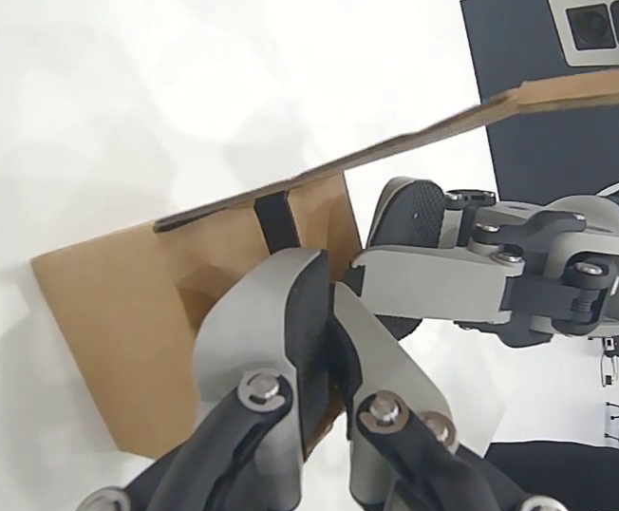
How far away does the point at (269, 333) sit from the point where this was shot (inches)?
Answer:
4 in from the camera.
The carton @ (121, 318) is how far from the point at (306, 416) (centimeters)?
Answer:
7 cm or so.
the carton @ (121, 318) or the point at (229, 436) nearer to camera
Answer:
Looks like the point at (229, 436).
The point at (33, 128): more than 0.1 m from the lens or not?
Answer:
yes
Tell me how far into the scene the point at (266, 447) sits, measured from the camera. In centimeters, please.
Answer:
The point at (266, 447) sits about 8 cm away.
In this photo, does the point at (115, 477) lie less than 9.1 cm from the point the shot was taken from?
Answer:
no
